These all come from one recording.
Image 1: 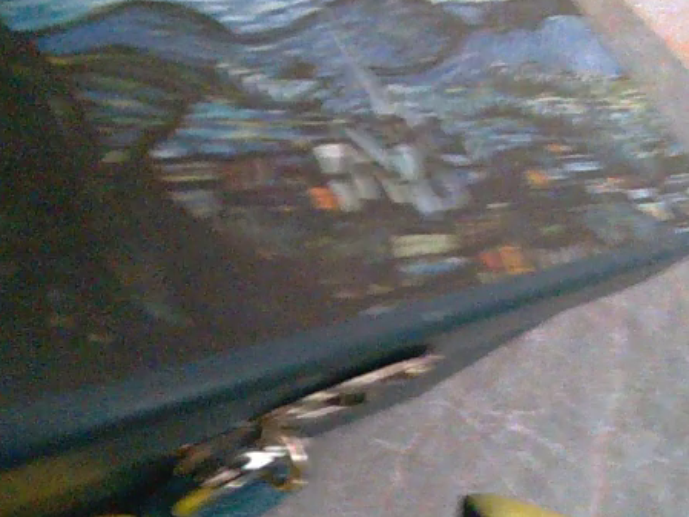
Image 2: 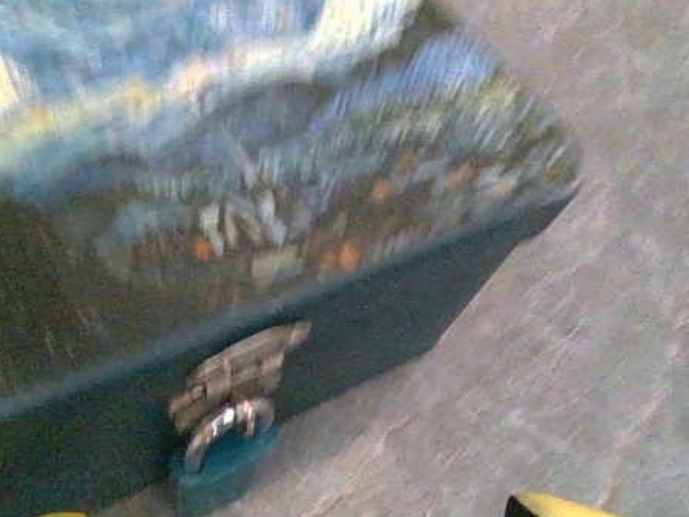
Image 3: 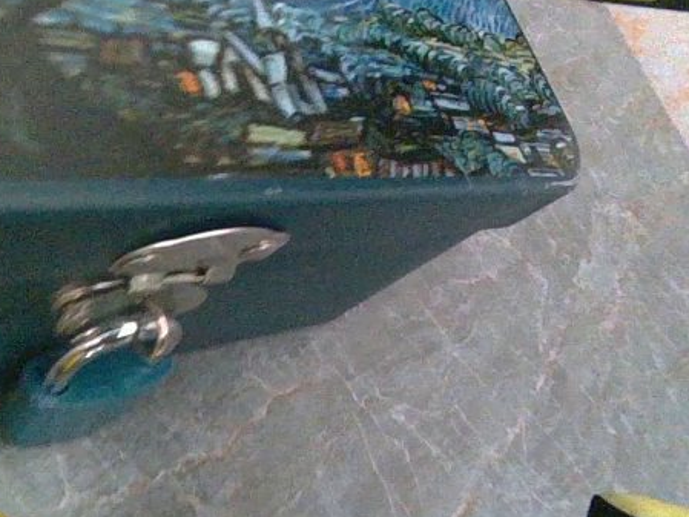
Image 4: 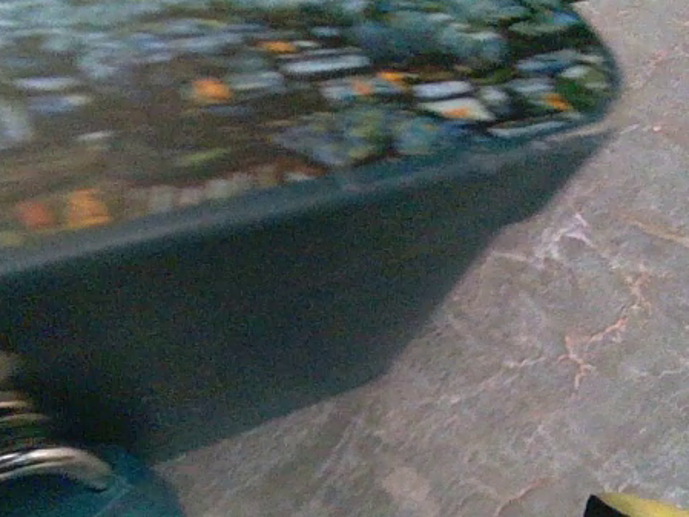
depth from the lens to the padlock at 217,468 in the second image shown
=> 12.4 cm, roughly.
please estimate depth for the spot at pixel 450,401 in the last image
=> Its depth is about 13.1 cm.
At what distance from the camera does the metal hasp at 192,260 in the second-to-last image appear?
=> Somewhere near 7.1 cm.
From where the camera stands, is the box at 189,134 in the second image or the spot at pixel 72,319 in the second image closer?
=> I'd say the spot at pixel 72,319 in the second image.
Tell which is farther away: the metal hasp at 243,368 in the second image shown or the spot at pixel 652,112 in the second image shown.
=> the spot at pixel 652,112 in the second image shown
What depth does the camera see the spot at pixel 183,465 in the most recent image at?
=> I'd estimate 10.7 cm.
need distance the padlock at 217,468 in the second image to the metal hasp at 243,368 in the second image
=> Looks like 3.6 cm.
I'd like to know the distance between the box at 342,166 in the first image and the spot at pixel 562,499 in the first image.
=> It comes to 12.8 cm.
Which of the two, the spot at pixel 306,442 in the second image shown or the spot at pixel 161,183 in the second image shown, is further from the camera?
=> The farther one is the spot at pixel 306,442 in the second image shown.
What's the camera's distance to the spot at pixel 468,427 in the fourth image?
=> Roughly 12.9 cm.
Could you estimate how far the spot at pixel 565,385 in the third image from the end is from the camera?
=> The camera is 19.2 cm from the spot at pixel 565,385 in the third image from the end.
